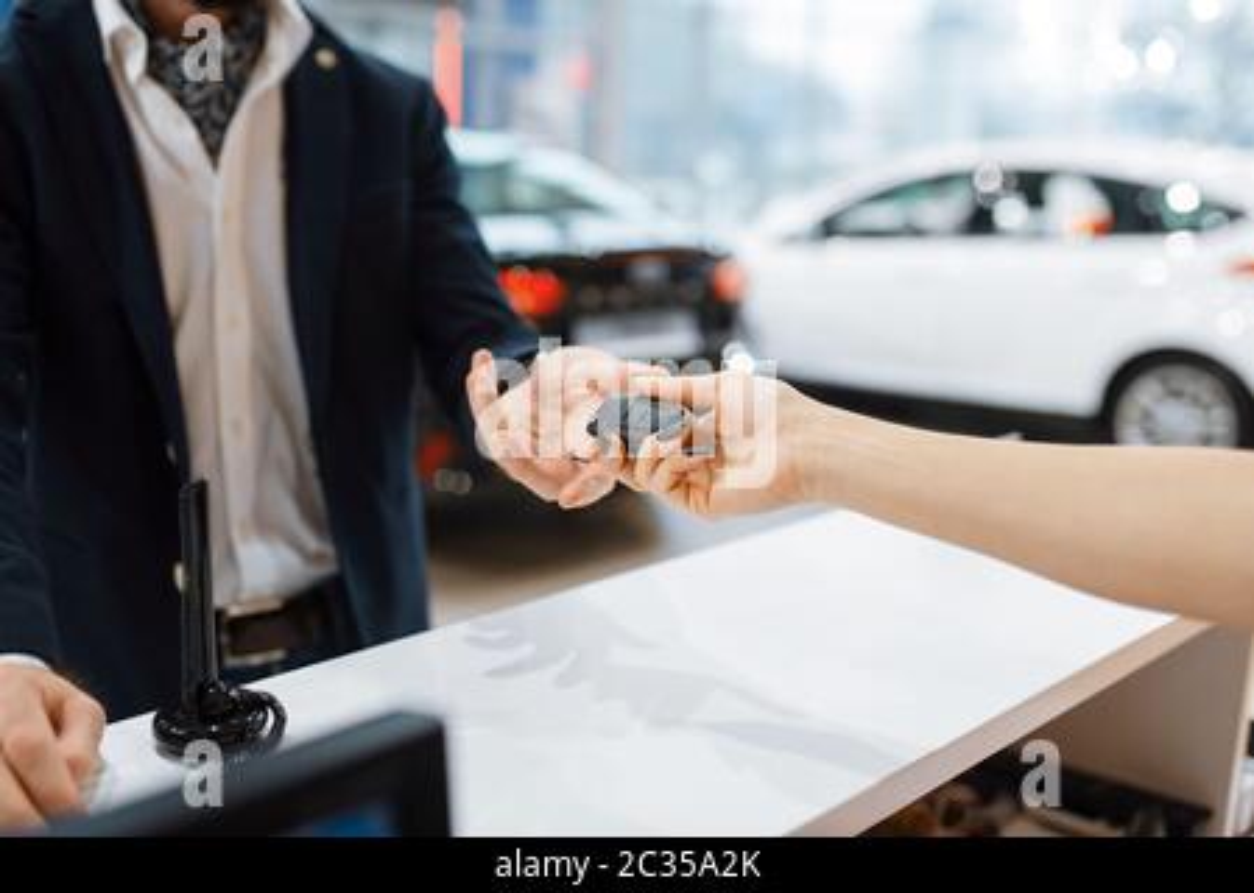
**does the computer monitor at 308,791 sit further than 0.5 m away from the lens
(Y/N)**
Y.

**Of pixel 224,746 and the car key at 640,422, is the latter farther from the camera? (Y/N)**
Y.

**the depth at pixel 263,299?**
Around 2.05 m.

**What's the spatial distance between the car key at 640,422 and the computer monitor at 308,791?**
Around 0.77 m.

